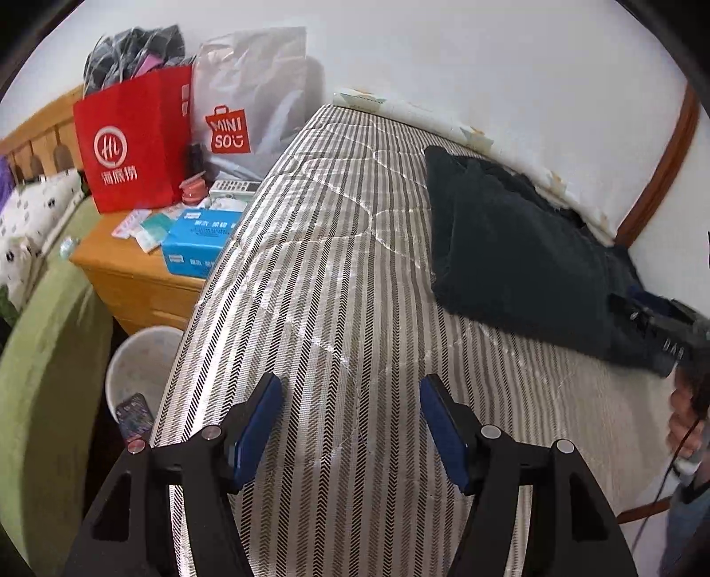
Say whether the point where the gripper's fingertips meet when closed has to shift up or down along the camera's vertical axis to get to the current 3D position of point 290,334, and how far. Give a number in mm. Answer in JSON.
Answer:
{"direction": "up", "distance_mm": 20}

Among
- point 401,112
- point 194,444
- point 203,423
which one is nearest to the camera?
point 194,444

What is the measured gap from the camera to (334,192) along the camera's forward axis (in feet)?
0.738

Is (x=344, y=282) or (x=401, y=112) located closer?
(x=344, y=282)

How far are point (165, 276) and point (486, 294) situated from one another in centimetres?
39.2

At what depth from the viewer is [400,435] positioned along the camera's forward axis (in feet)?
0.387

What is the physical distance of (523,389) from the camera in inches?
5.87

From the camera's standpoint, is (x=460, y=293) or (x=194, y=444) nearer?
(x=194, y=444)

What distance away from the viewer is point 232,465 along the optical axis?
0.063 metres

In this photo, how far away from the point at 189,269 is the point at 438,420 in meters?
0.347

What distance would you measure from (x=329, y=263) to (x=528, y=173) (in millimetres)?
582

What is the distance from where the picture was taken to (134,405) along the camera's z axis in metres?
0.315

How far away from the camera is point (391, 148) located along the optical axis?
329 mm

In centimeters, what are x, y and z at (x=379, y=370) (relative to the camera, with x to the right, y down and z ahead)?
(1.5, 3.3, 13.6)

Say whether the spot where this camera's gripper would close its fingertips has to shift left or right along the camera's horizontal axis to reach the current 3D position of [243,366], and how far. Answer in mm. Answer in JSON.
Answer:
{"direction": "left", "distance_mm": 50}

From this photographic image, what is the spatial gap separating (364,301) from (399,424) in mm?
73

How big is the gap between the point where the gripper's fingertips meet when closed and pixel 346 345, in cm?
1.8

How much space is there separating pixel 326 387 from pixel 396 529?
0.077 metres

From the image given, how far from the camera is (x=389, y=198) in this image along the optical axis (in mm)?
240

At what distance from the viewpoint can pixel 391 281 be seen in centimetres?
17.6

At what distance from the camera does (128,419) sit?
29.6 centimetres

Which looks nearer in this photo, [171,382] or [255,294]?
[171,382]

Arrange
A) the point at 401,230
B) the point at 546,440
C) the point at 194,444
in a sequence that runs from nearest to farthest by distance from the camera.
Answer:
the point at 194,444 < the point at 546,440 < the point at 401,230

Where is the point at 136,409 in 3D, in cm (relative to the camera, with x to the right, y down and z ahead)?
(-34.2, 16.5, 31.1)

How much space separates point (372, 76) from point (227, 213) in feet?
1.312

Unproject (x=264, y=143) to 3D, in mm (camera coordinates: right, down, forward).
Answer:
(-155, -296, 411)

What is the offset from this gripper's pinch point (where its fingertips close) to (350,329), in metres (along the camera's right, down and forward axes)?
(0.000, -0.023, 0.016)
